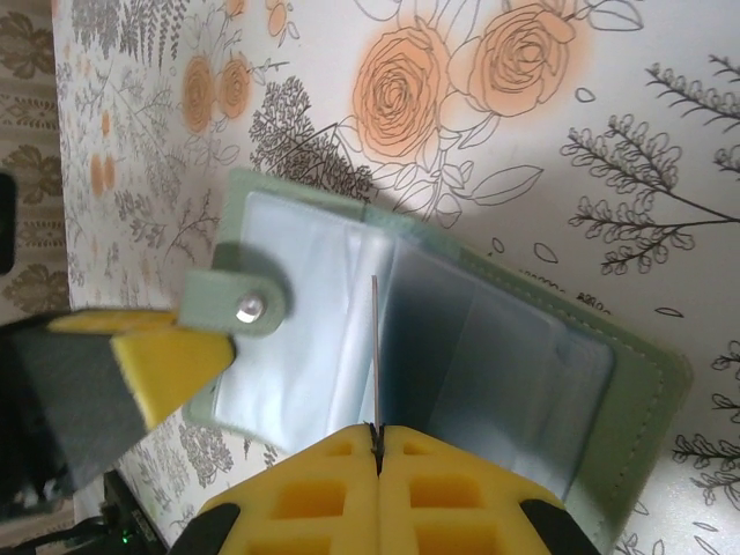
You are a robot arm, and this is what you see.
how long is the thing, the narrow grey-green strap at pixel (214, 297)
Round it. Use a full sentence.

The length of the narrow grey-green strap at pixel (214, 297) is about 0.04 m.

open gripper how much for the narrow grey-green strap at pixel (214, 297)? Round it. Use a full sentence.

For the narrow grey-green strap at pixel (214, 297), the width is 0.02 m.

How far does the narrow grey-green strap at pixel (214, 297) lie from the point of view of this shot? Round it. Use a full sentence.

Seen from the camera, the narrow grey-green strap at pixel (214, 297) lies at a depth of 0.16 m.

